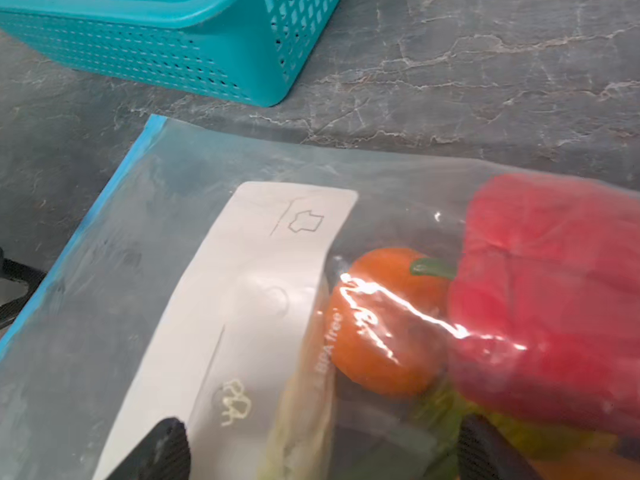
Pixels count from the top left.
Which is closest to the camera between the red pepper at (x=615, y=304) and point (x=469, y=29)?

the red pepper at (x=615, y=304)

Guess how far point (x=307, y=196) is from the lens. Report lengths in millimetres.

about 141 millimetres

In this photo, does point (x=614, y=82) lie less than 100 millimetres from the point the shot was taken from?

no

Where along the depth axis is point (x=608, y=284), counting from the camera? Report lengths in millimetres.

about 98 millimetres

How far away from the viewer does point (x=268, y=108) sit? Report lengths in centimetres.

about 29.3 centimetres

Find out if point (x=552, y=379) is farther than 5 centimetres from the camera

yes

